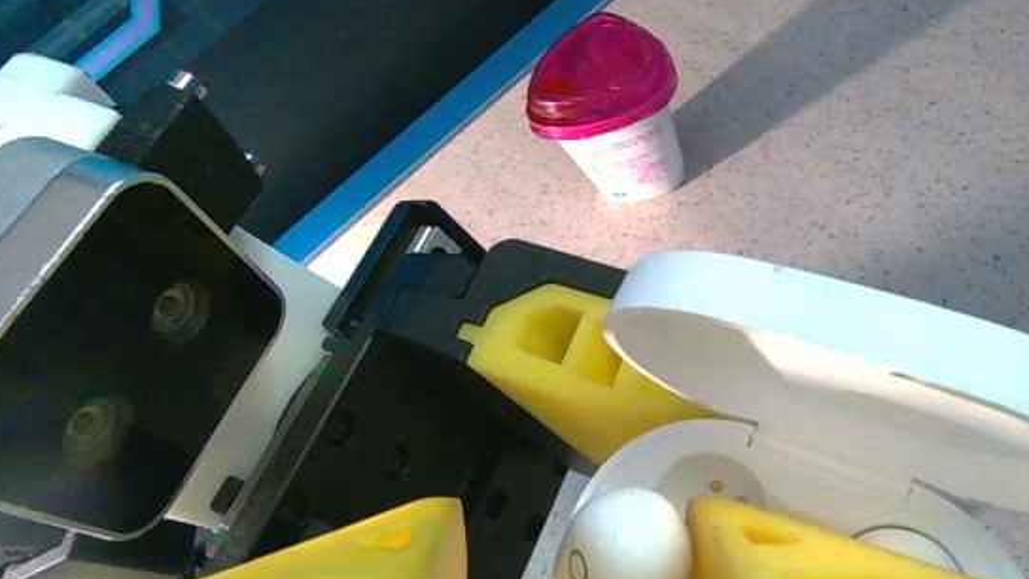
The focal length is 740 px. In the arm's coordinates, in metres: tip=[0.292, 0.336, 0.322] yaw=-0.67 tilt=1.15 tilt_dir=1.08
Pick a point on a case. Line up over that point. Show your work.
Case: at (884, 369)
Going straight down, the gripper lands at: (575, 536)
Gap right in the picture ≈ 0.040 m
Gap up in the picture ≈ 0.003 m
Picture right, in the arm's axes = (cos(yaw), sin(yaw)) = (cos(-0.67), sin(-0.67)) = (0.784, -0.621)
Picture up, in the arm's axes = (-sin(yaw), cos(yaw)) = (0.621, 0.784)
Move = gap right * picture right + gap up * picture up = 0.040 * (0.784, -0.621) + 0.003 * (0.621, 0.784) = (0.033, -0.022) m
New position = tip + move = (0.292, 0.336) + (0.033, -0.022) = (0.325, 0.314) m
Length of the move = sqrt(0.033^2 + (-0.022)^2) = 0.040 m
Lined up to begin with (within 0.02 m)? 0.040 >= 0.02, so no
